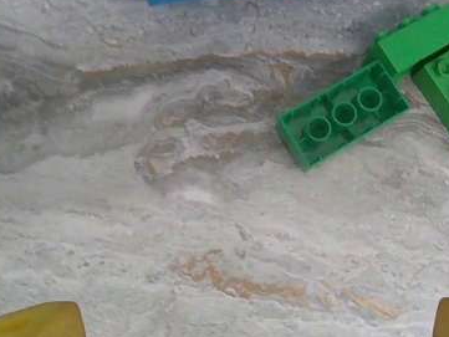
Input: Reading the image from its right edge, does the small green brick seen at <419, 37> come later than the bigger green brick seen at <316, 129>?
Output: no
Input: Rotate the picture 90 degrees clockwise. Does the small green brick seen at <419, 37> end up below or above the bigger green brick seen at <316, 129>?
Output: below
